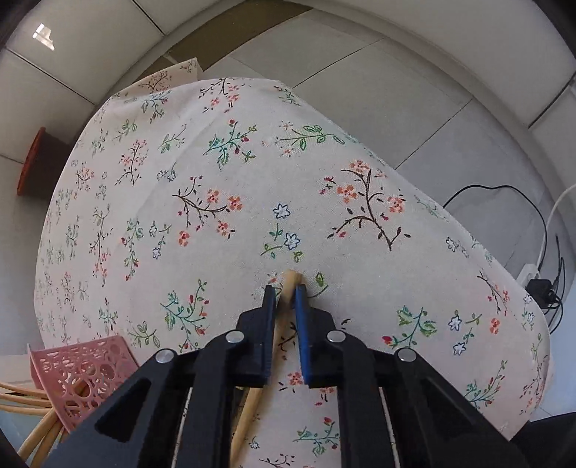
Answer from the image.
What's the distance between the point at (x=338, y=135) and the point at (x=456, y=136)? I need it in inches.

16.1

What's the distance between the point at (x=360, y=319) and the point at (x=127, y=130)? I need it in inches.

11.2

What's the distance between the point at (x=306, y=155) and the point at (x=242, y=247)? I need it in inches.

2.7

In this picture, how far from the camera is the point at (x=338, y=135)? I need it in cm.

14.3

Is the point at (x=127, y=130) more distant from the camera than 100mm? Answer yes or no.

yes

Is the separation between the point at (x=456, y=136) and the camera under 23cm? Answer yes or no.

no

